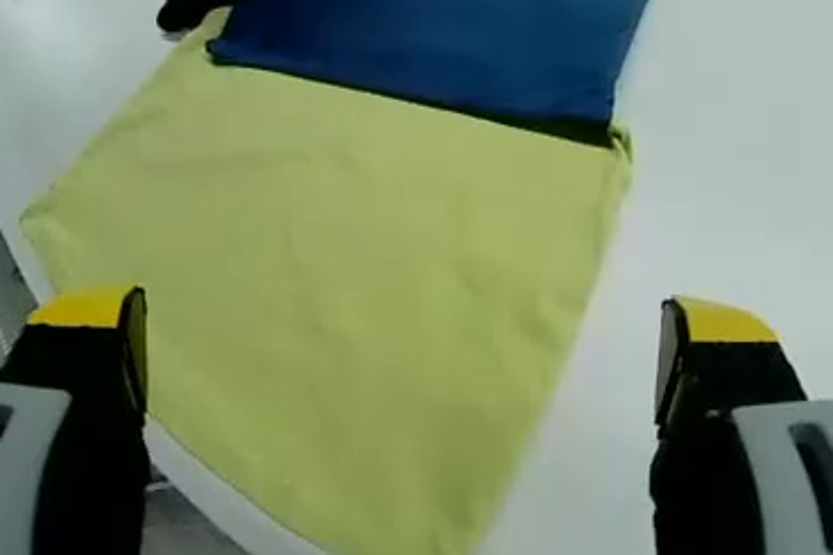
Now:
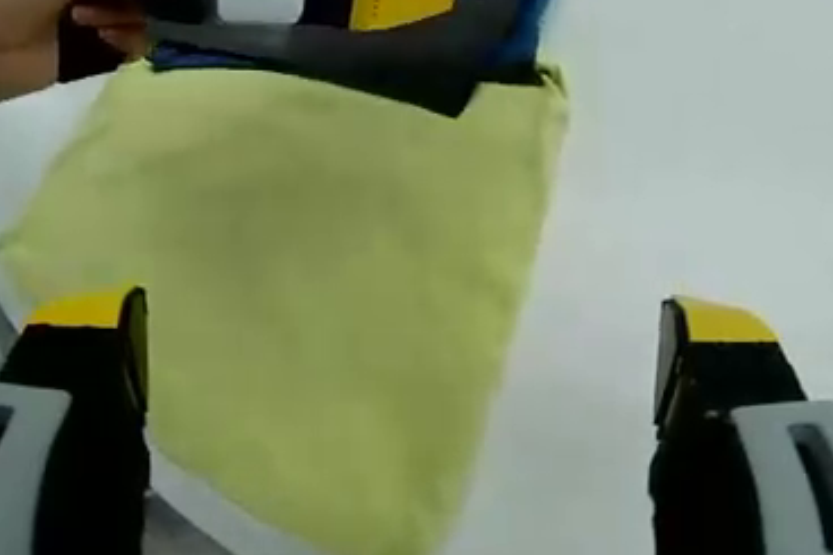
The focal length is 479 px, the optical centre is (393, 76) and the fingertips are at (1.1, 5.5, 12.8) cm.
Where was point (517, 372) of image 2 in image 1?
[560, 419]
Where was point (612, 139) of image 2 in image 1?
[668, 208]
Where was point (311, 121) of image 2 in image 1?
[376, 140]
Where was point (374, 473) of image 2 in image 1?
[402, 495]
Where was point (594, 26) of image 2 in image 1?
[662, 91]
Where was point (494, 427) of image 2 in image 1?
[531, 468]
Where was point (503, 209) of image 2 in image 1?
[561, 260]
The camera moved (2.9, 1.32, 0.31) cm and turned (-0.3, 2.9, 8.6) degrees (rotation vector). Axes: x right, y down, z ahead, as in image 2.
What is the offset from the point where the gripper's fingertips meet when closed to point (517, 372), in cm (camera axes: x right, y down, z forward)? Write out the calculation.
Same point in image 1: (560, 419)
Lens distortion: too large to triangulate
Depth by eye ≈ 14.7 cm
Right of the camera ≈ 4.5 cm
Down from the camera ≈ 10.8 cm
From the fingertips = (right, down, depth) - fingertips = (4.5, 10.8, 14.7) - (1.1, 5.5, 12.8) = (3.4, 5.3, 1.9) cm
Between the fingers? no
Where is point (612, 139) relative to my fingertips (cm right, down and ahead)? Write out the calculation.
Same point in image 1: (668, 208)
Lens distortion: too large to triangulate
Depth by eye ≈ 20.1 cm
Right of the camera ≈ 10.0 cm
Down from the camera ≈ 2.9 cm
From the fingertips = (right, down, depth) - fingertips = (10.0, 2.9, 20.1) - (1.1, 5.5, 12.8) = (8.9, -2.6, 7.3) cm
Between the fingers? no
